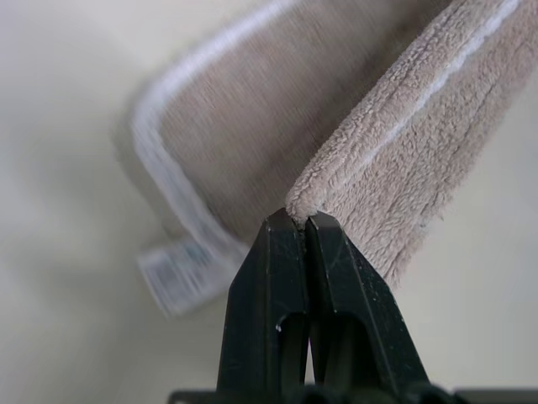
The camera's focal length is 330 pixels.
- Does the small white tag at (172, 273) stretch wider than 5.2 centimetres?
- No
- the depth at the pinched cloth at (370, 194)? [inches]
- 4.4 inches
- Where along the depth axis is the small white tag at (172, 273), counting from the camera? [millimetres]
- 126 millimetres
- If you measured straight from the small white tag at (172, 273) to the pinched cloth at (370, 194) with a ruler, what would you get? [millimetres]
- 78 millimetres
